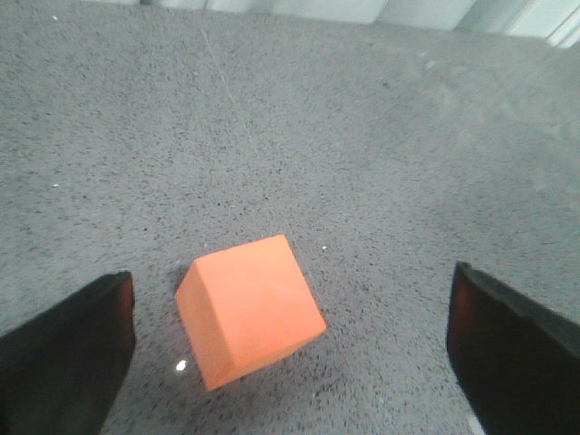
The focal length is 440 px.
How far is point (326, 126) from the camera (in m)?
0.439
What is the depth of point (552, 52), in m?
0.779
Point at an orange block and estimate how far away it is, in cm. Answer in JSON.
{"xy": [248, 310], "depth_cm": 23.6}
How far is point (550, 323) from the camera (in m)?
0.078
